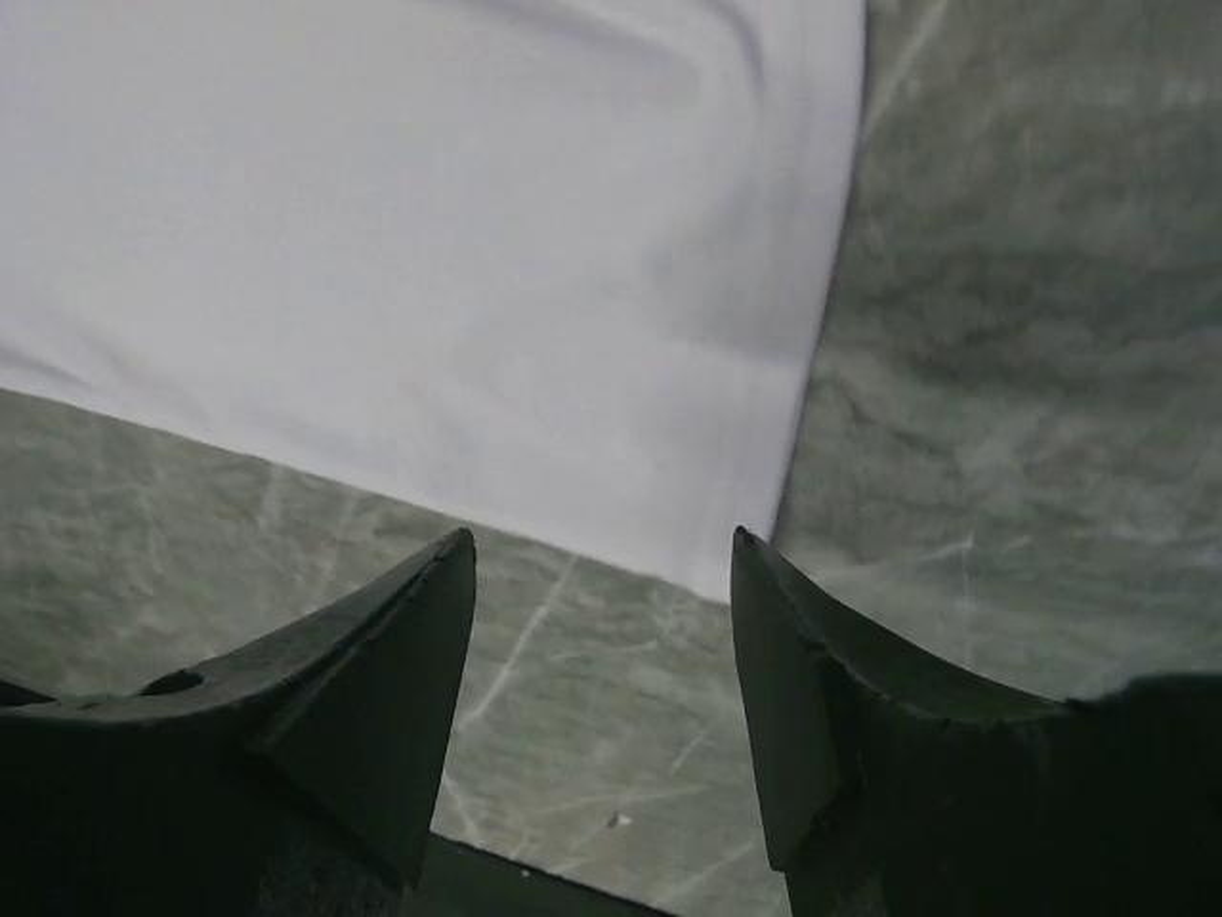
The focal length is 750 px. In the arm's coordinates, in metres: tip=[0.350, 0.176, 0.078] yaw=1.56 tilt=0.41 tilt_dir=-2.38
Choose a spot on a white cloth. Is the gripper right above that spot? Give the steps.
White cloth: pixel (472, 258)
Spot straight below the gripper: (677, 398)
Error right in the picture ≈ -0.055 m
Error up in the picture ≈ 0.033 m
Picture right, in the arm's axes = (cos(yaw), sin(yaw)) = (cos(1.56), sin(1.56)) = (0.011, 1.000)
Picture up, in the arm's axes = (-sin(yaw), cos(yaw)) = (-1.000, 0.011)
Move = error right * picture right + error up * picture up = -0.055 * (0.011, 1.000) + 0.033 * (-1.000, 0.011) = (-0.034, -0.055) m
Target = tip + move = (0.350, 0.176) + (-0.034, -0.055) = (0.316, 0.121) m
Distance to move = sqrt((-0.034)^2 + (-0.055)^2) = 0.065 m
Lined up (within 0.02 m)? 0.065 >= 0.02, so no
